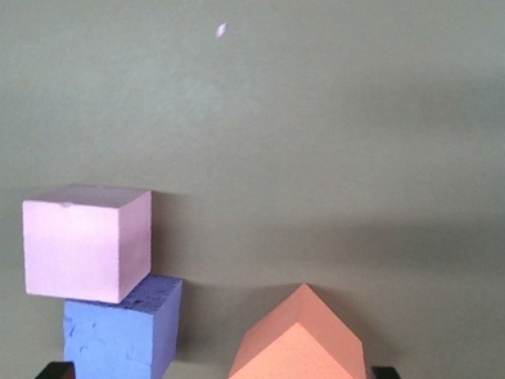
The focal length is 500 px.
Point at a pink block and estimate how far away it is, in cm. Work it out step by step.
Position in the image: (86, 233)
Endpoints: (24, 242), (149, 245)
Apparent size = √((149 − 24)² + (245 − 242)²) = 125 px
True size ≈ 8.0 cm
Distance = focal length × true size ÷ apparent size = 500 × 8.0 ÷ 125 = 32.0 cm
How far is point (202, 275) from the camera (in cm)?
35.7
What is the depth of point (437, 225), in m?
0.326
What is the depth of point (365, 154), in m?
0.324
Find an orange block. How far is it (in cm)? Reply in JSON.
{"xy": [297, 370], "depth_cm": 29.4}
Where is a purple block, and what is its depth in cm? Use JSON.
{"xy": [120, 346], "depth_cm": 31.1}
